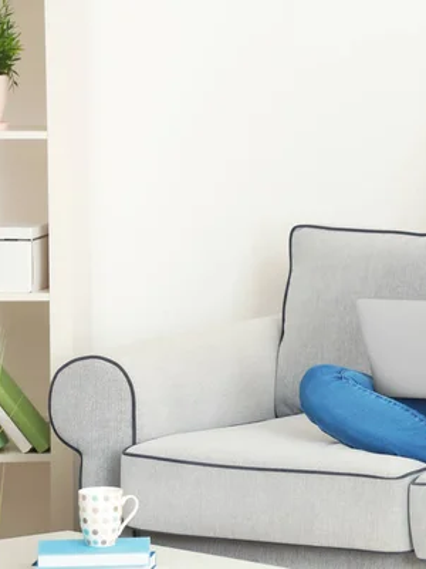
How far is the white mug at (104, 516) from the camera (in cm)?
303.0
